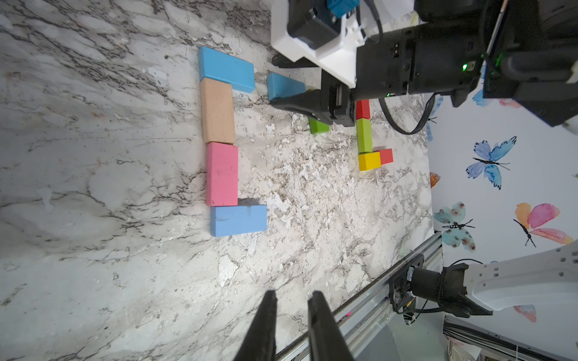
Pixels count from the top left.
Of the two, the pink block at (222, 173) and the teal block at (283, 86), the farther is the teal block.
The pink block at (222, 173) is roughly 30 mm across.
